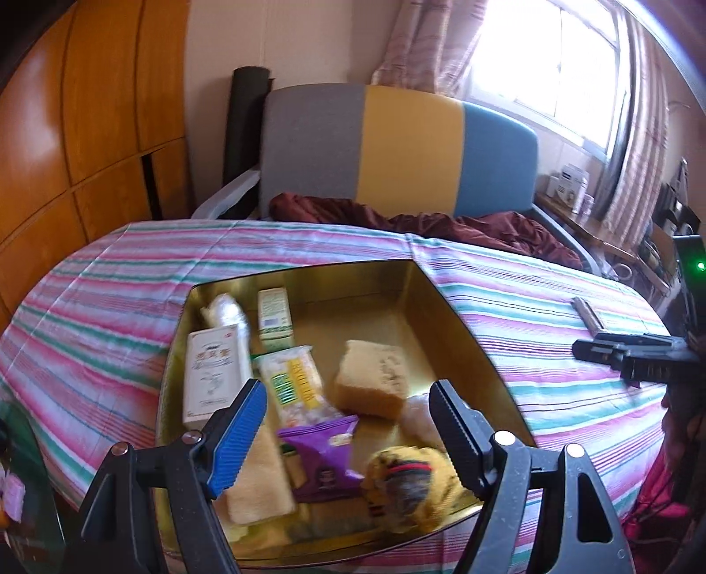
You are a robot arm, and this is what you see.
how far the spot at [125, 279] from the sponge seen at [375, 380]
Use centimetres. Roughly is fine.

45 cm

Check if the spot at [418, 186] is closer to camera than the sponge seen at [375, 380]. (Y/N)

N

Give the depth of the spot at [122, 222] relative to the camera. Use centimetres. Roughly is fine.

70 cm

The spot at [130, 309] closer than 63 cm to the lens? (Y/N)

Y

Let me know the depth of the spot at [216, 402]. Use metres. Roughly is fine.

0.17 m

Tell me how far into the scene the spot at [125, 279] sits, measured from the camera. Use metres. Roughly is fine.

0.35 m

